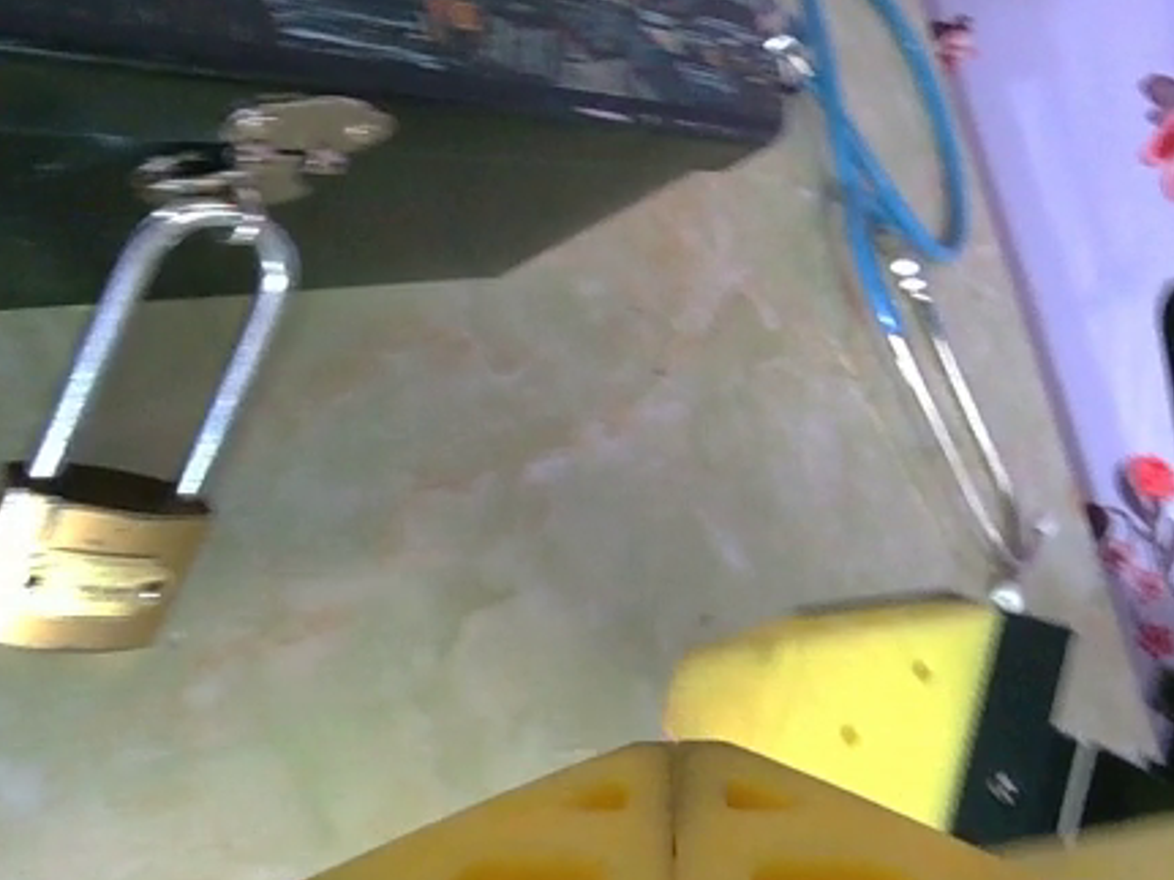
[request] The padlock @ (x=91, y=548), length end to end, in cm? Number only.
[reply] 7.1
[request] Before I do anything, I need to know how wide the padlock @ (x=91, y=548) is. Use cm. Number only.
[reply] 2.4
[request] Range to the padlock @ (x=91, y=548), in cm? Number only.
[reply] 15.4
